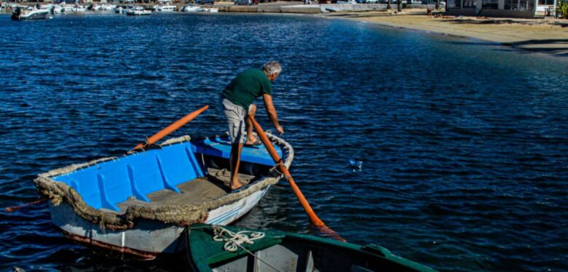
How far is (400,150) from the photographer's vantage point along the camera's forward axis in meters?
18.1

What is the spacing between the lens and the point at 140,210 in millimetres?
9672

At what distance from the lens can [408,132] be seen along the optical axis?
2020 centimetres

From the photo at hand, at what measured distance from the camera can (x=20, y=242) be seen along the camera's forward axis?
37.7 feet

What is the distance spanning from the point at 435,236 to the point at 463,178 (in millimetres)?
3915

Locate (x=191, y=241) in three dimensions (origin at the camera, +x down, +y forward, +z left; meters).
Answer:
(1.64, 9.19, 1.44)

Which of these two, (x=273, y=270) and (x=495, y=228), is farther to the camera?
(x=495, y=228)

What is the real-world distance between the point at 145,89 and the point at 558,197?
19858 mm

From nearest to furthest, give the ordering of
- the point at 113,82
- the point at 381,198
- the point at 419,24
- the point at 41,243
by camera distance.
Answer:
the point at 41,243 < the point at 381,198 < the point at 113,82 < the point at 419,24

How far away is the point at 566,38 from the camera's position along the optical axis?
158ft

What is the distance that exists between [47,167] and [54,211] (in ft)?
19.5

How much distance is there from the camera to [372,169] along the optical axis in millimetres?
16203

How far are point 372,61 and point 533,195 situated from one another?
1094 inches

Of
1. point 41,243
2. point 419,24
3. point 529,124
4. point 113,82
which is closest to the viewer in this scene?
point 41,243

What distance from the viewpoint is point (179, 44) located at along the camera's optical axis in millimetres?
56344

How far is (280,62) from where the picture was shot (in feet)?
137

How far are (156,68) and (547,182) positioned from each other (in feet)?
88.8

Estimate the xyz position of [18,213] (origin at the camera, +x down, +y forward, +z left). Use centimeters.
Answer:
(168, 1277, 576)

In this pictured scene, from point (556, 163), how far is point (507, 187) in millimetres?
2838

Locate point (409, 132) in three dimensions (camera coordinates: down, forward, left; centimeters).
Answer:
(-11, 2020, -431)

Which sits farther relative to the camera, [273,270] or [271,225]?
[271,225]

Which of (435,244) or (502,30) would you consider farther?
(502,30)

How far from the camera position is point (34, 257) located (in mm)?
10930
